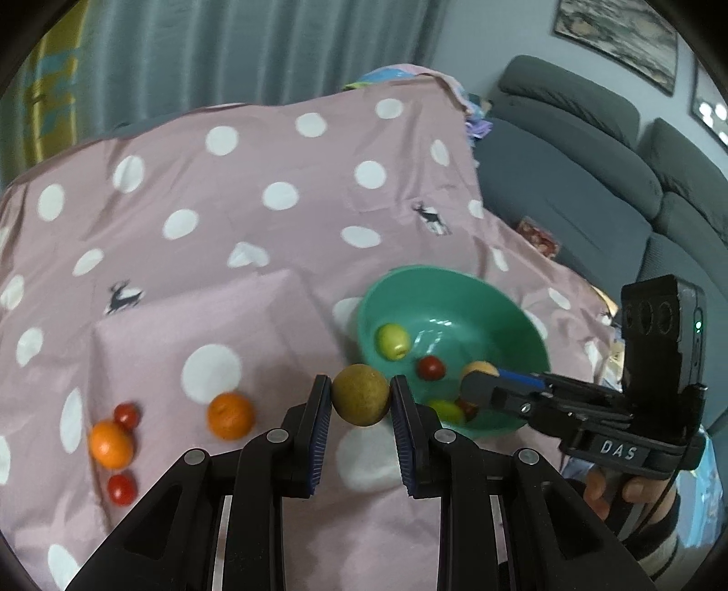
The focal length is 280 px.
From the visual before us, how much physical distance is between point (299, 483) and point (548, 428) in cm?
11.7

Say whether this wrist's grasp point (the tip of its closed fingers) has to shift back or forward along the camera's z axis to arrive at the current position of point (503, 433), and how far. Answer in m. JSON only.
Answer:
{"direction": "forward", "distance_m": 0.058}

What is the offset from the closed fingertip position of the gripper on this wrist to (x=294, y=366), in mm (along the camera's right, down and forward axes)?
(-66, 22, 140)

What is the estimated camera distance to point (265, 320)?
1.016 ft

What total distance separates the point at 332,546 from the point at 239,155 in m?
0.618

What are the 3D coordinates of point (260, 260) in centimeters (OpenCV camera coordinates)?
(-14.5, -7.1, 37.8)

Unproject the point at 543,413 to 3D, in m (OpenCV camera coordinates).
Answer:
(0.091, 0.052, 0.112)

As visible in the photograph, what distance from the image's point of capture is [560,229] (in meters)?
0.575

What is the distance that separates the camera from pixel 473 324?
34.3 cm

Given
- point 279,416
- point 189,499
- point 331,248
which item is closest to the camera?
point 189,499

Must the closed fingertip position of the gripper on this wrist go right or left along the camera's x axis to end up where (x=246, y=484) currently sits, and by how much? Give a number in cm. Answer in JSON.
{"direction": "left", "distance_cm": 2.9}

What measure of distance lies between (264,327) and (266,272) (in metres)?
0.077

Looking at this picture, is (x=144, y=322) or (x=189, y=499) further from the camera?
(x=144, y=322)

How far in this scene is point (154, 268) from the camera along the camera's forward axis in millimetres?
341

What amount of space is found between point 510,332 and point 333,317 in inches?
8.55

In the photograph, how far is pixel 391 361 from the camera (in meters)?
0.305

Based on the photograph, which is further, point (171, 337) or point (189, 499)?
point (171, 337)

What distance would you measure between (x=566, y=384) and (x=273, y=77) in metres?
1.138

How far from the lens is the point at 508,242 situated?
2.080ft

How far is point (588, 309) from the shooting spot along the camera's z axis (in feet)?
1.720

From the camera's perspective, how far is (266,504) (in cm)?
5.2

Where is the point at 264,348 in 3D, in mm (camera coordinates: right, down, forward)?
(-104, 41, 287)

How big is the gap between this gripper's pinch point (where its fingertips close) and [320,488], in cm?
14.1

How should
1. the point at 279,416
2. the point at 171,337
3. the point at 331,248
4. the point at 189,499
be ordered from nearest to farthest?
the point at 189,499 < the point at 279,416 < the point at 171,337 < the point at 331,248

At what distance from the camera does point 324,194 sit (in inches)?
21.04

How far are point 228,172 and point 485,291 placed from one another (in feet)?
1.643

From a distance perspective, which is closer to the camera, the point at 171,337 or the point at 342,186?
the point at 171,337
